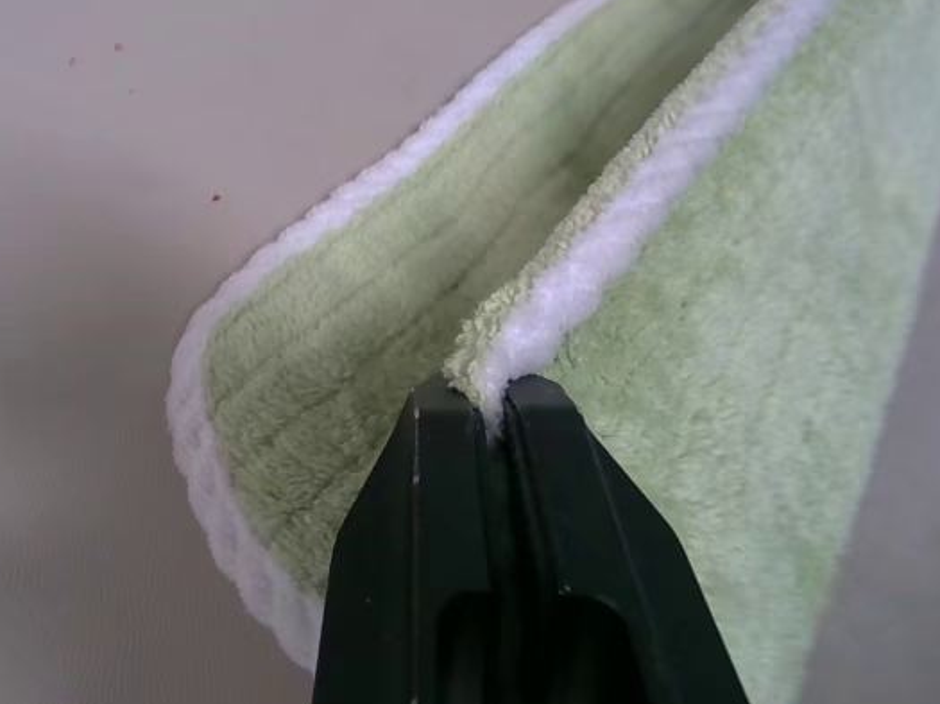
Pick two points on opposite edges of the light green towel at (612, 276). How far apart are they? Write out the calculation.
True size ≈ 12.1 cm
Edges: (328, 201), (897, 352)
Size in the image = √((897 - 328)² + (352 - 201)²) = 589 px
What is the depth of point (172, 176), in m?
0.156
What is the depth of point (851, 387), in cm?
13.3
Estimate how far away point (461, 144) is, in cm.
16.6
